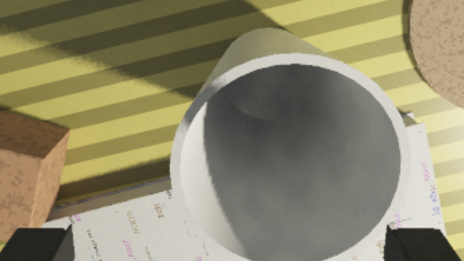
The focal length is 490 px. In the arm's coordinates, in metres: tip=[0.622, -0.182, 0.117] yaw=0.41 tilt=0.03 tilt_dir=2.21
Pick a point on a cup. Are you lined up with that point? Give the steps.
Cup: pixel (289, 156)
Spot straight below the gripper: (233, 93)
Gap right in the picture ≈ 0.026 m
Gap up in the picture ≈ -0.017 m
Picture right, in the arm's axes = (cos(yaw), sin(yaw)) = (cos(0.41), sin(0.41)) = (0.917, 0.399)
Picture up, in the arm's axes = (-sin(yaw), cos(yaw)) = (-0.399, 0.917)
Move = gap right · picture right + gap up · picture up = 0.026 · (0.917, 0.399) + (-0.017) · (-0.399, 0.917) = (0.031, -0.005) m
Goal = tip + move = (0.622, -0.182) + (0.031, -0.005) = (0.653, -0.187) m
Length of the move = √(0.031² + (-0.005)²) = 0.031 m
Lined up (within 0.02 m)? 0.031 ≥ 0.02, so no
